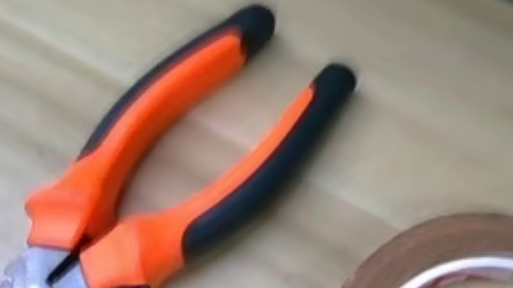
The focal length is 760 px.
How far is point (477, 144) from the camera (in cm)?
23.5
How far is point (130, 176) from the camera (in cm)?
22.2
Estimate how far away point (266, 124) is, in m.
0.233
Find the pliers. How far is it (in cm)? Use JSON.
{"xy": [82, 248], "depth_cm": 20.1}
